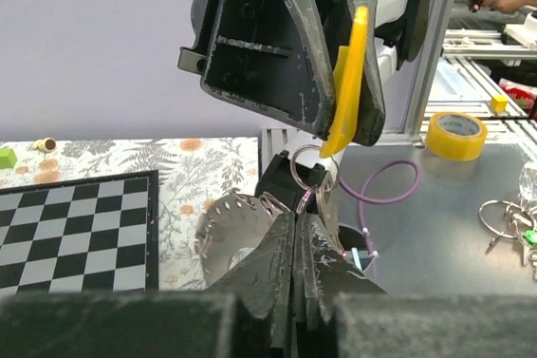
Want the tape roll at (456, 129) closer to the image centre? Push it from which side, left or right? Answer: Right
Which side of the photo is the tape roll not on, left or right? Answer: Left
